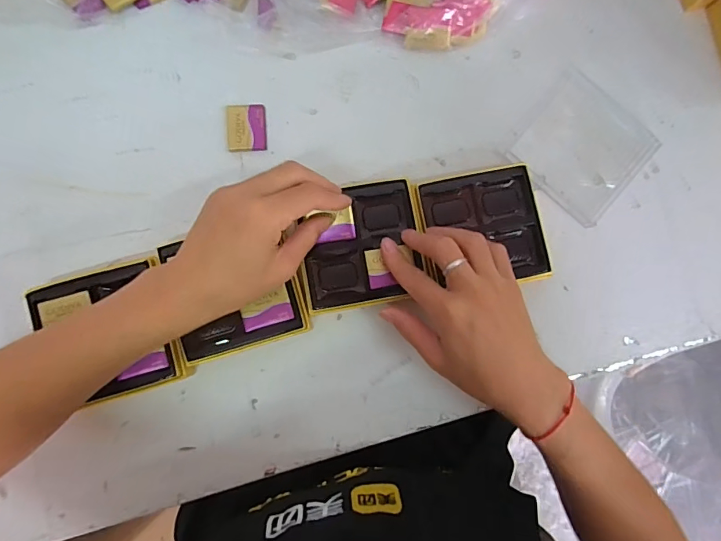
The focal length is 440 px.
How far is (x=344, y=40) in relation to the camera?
389 millimetres

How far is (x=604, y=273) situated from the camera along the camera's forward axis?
14.78 inches

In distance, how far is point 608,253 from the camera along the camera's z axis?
376 millimetres

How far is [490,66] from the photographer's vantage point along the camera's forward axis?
1.283ft

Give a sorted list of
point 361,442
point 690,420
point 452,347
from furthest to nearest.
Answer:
point 690,420 → point 361,442 → point 452,347

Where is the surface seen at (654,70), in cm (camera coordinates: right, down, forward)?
(27.2, -18.4, 39.0)

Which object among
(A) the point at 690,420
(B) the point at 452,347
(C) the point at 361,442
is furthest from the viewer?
(A) the point at 690,420

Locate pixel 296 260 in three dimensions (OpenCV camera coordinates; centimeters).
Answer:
(-4.4, -0.7, 31.3)

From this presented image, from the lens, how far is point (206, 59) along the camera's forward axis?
15.42 inches

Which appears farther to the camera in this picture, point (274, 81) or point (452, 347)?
point (274, 81)

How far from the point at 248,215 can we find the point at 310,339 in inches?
5.39

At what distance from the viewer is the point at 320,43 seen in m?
0.389

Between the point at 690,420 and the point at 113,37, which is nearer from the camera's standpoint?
the point at 113,37

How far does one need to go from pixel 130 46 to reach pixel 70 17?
52 millimetres

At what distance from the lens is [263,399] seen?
0.369 m

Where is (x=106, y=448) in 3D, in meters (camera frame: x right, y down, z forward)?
(-0.201, 0.142, 0.366)

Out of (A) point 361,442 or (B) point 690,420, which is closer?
(A) point 361,442

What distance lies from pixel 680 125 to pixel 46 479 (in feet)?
2.002

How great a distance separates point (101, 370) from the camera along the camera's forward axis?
0.295 meters

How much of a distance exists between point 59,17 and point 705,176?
58.0 centimetres

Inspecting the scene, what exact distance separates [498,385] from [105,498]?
320mm

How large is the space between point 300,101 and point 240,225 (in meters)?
0.168

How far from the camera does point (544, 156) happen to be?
0.382m
